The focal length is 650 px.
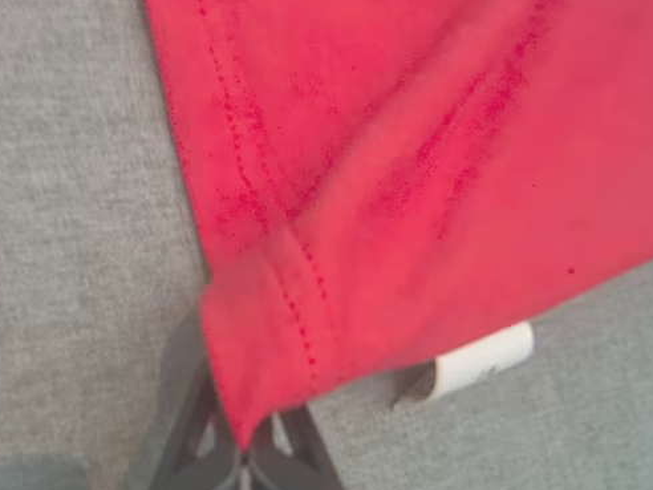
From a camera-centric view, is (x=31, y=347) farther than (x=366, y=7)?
No

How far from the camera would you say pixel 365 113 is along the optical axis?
0.146 m

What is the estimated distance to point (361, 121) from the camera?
0.145 meters

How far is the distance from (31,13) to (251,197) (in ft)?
0.172

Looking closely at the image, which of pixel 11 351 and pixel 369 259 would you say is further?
pixel 369 259

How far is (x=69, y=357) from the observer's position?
105 mm

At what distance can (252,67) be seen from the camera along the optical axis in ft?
0.444

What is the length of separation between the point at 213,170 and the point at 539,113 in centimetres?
8.3

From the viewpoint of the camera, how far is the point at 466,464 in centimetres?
14.3

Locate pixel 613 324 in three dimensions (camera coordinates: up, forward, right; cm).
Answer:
(-2.1, 17.6, 7.2)

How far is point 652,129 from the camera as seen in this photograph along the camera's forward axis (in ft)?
0.606

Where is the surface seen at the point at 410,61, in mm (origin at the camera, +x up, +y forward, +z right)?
(41, 156, 19)

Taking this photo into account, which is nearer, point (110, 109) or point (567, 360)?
point (110, 109)

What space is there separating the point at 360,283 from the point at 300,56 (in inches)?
2.02

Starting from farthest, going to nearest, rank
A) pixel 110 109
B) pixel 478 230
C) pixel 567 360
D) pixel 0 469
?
pixel 567 360 > pixel 478 230 > pixel 110 109 > pixel 0 469

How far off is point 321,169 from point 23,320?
0.065 metres

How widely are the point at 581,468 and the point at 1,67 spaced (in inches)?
5.97

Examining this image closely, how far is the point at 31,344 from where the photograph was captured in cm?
10.3

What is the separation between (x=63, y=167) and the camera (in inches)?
4.43

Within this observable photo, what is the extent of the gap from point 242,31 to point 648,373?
0.133 meters

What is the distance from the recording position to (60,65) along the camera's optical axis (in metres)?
0.118

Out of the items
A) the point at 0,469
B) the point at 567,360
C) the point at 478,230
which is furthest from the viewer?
the point at 567,360

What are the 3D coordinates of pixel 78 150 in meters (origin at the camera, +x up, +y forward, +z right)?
(0.017, 0.115, -0.044)
